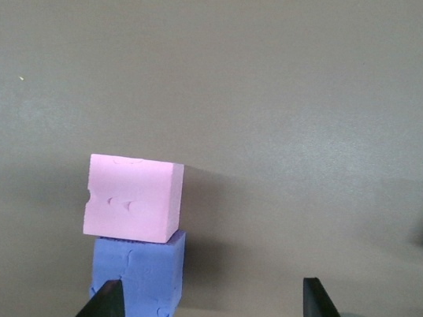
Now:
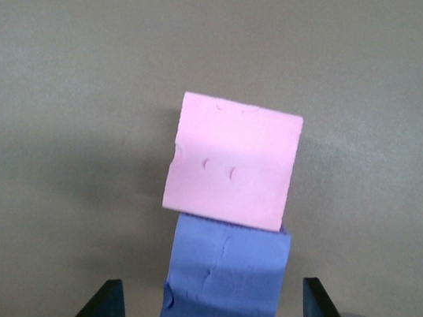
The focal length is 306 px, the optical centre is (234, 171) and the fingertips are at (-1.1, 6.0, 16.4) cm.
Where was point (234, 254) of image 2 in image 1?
[136, 262]
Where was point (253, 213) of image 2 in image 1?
[146, 232]
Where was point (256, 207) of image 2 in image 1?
[147, 228]
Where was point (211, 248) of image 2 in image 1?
[119, 259]
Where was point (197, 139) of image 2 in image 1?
[102, 185]
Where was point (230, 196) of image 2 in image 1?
[129, 222]
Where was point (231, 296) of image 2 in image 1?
[137, 291]
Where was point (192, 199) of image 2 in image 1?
[103, 227]
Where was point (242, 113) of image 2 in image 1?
[131, 164]
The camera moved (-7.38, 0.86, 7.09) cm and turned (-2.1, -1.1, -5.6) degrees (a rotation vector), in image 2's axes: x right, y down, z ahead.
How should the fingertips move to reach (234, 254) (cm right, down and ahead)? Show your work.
In image 1: (136, 262)
Lens distortion: small
With the camera's turn undone = (136, 262) rotated by (2.1, 1.1, 5.6) degrees = (136, 240)
Shift in x = 136 - 234 = -98 px
Pixels from centre = 136 - 234 = -98 px
Depth = (focal length * move right - pixels from centre * move ahead) / shift = (306 * (-7.38) - (-98) * 7.09) / (-98) = (-2258.28 - (-694.82)) / (-98) = -1563.46 / (-98) = 16.0 cm
Right of the camera = (x - centre x) * depth / focal length = (234 - 234) * 16.0 / 306 = 0.0 cm
Down from the camera = (y - centre y) * depth / focal length = (254 - 171) * 16.0 / 306 = 4.3 cm
From the fingertips = (right, down, depth) - fingertips = (0.0, 4.3, 16.0) - (-1.1, 6.0, 16.4) = (1.1, -1.7, -0.4) cm
Would closing now pinch that exact spot? maybe
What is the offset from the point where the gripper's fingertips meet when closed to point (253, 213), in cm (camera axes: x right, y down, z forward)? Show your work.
In image 1: (146, 232)
Lens distortion: small
With the camera's turn undone = (146, 232) rotated by (2.1, 1.1, 5.6) degrees = (148, 212)
Shift in x = 148 - 253 = -105 px
Pixels from centre = 148 - 234 = -86 px
Depth = (focal length * move right - pixels from centre * move ahead) / shift = (306 * (-7.38) - (-86) * 7.09) / (-105) = (-2258.28 - (-609.74)) / (-105) = -1648.54 / (-105) = 15.7 cm
Right of the camera = (x - centre x) * depth / focal length = (253 - 234) * 15.7 / 306 = 1.0 cm
Down from the camera = (y - centre y) * depth / focal length = (213 - 171) * 15.7 / 306 = 2.2 cm
From the fingertips = (right, down, depth) - fingertips = (1.0, 2.2, 15.7) - (-1.1, 6.0, 16.4) = (2.1, -3.8, -0.7) cm
Would closing now pinch that exact spot? no
